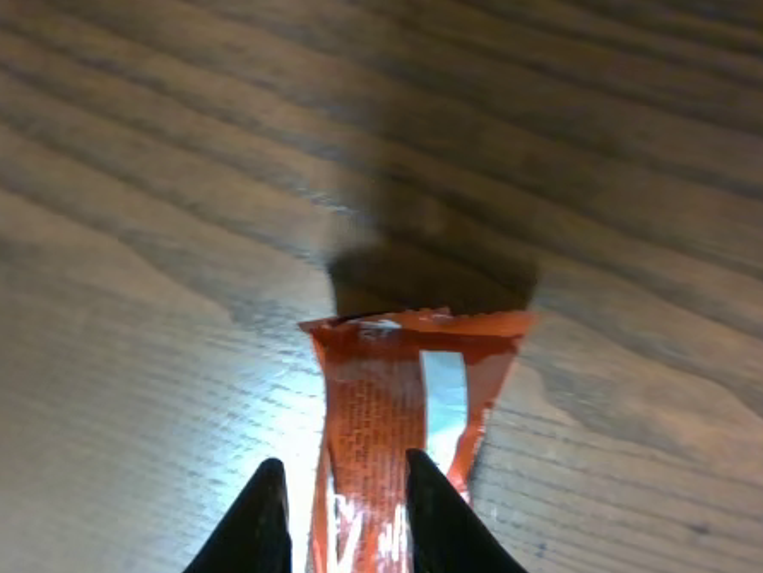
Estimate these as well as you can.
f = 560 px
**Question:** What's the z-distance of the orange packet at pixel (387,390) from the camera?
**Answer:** It's roughly 4.4 inches from the lens.

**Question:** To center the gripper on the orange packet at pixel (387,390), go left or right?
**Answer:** Right for the orange packet at pixel (387,390).

